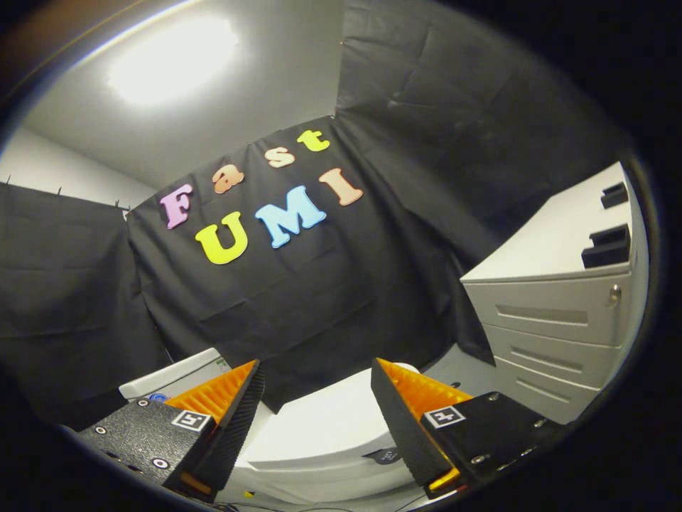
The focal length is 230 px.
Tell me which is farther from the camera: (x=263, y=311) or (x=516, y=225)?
(x=263, y=311)

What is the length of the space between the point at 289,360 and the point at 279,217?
35.98 inches

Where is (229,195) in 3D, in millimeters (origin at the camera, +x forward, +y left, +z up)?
(1377, 729, 469)

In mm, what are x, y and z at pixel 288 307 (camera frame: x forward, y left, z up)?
(1140, 268, -302)

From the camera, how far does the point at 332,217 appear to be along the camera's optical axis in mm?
1322

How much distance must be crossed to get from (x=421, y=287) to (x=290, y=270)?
2.342ft

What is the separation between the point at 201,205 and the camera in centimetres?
133.6

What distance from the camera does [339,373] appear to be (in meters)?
1.04

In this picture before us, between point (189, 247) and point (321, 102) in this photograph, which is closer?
point (189, 247)

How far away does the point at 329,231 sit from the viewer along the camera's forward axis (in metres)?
1.30

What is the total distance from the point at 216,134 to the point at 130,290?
240.2cm

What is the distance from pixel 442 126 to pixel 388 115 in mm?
436

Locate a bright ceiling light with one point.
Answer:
(171, 60)

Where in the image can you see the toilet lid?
(324, 427)

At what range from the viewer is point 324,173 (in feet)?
4.72

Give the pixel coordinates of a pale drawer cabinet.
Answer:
[558, 320]

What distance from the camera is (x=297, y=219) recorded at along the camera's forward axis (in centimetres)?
131.1

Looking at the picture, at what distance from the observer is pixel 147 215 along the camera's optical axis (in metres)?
1.28

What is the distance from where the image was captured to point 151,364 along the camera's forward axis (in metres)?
0.77

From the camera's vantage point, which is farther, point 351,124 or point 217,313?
point 351,124
